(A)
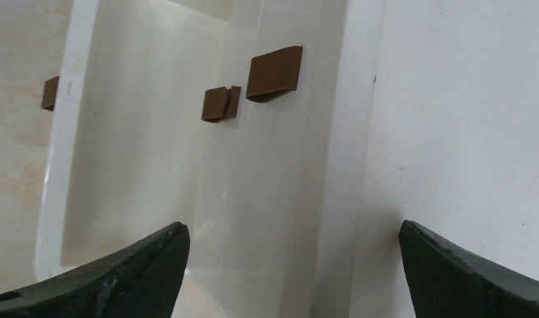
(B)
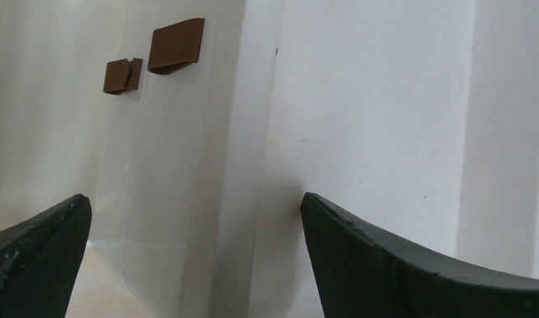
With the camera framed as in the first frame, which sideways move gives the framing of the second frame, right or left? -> Right
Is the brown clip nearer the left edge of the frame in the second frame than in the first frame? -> Yes
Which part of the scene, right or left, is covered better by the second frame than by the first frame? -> Right
